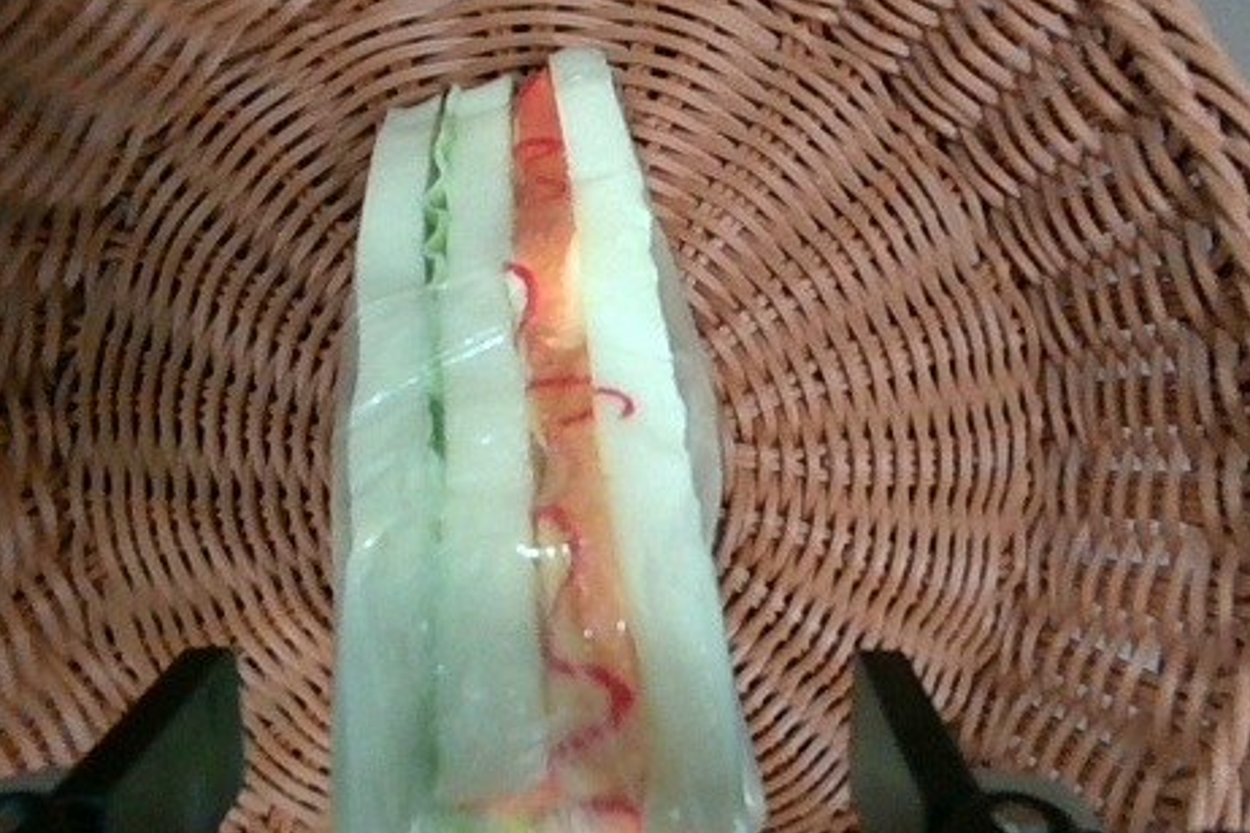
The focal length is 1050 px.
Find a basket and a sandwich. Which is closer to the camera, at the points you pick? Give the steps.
Basket: pixel (1005, 209), depth ≈ 22.6 cm
Sandwich: pixel (528, 477), depth ≈ 14.3 cm
Depths: 14.3 < 22.6
Closer: sandwich
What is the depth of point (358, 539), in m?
0.145
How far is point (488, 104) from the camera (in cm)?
20.3
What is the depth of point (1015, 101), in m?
0.211
